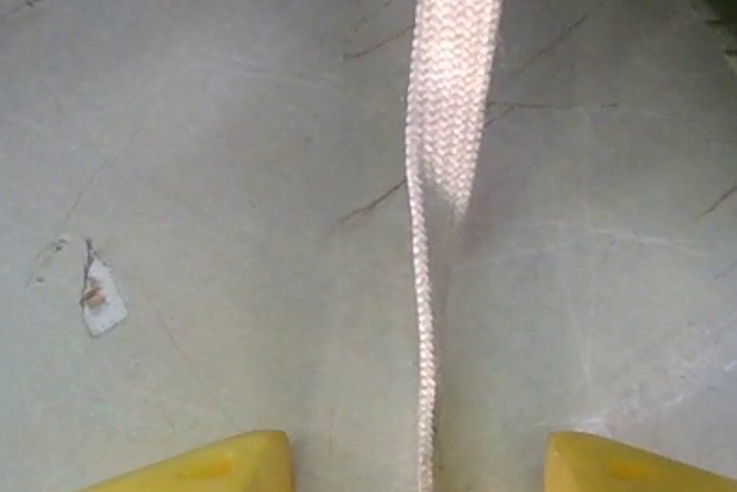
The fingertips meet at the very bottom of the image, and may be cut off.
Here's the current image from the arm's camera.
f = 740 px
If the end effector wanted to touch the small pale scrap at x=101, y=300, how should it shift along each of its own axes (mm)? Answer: 40 left / 20 up / 9 forward
